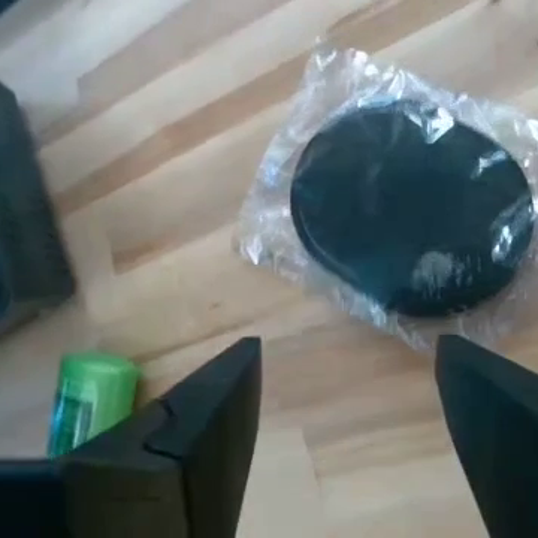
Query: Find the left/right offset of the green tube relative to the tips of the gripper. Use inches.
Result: From here, 4.2in to the left.
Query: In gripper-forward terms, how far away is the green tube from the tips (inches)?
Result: The green tube is 3.6in ahead.
